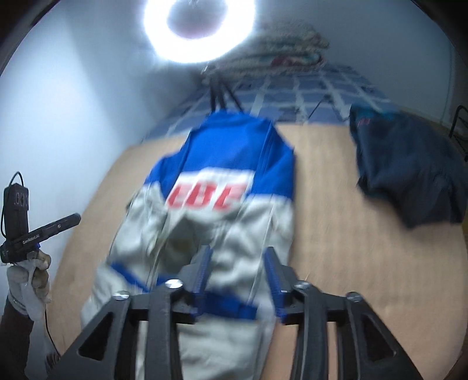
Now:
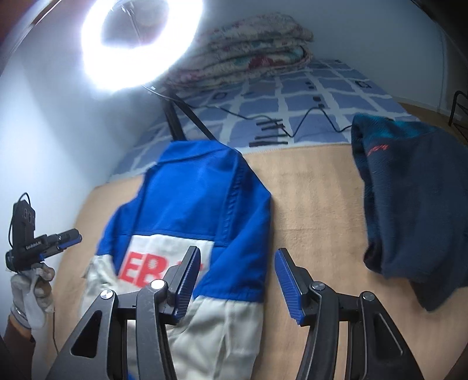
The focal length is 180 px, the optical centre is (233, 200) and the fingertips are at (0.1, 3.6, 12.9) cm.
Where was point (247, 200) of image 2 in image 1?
[277, 150]
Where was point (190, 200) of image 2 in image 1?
[234, 148]
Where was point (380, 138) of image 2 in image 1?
[365, 116]
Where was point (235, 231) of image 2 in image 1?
[270, 167]
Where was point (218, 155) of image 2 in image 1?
[256, 121]
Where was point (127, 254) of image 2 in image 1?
[176, 185]
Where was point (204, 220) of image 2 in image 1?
[247, 160]
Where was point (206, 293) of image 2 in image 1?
[254, 196]
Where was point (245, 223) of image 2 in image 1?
[276, 163]
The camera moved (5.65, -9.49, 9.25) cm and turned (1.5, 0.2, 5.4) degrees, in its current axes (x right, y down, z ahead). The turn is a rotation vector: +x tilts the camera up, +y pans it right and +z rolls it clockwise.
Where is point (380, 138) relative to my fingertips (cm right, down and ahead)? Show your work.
Same point in image 1: (365, 116)
Lens distortion: too large to triangulate
Depth by eye ≈ 14.2 cm
Right of the camera ≈ 16.5 cm
Down from the camera ≈ -6.9 cm
Offset = (right, down, depth) - fingertips = (16.5, -6.9, 14.2) - (0.1, 3.6, 12.9) = (16.4, -10.5, 1.3) cm
Between the fingers? no
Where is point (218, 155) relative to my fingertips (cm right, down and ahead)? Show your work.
Same point in image 1: (256, 121)
Lens distortion: too large to triangulate
Depth by eye ≈ 28.0 cm
Right of the camera = (x - centre x) · depth / focal length = (218 - 233) · 28.0 / 180 = -2.3 cm
Down from the camera = (y - centre y) · depth / focal length = (155 - 200) · 28.0 / 180 = -7.0 cm
Offset = (right, down, depth) - fingertips = (-2.3, -7.0, 28.0) - (0.1, 3.6, 12.9) = (-2.4, -10.6, 15.1) cm
Between the fingers? no
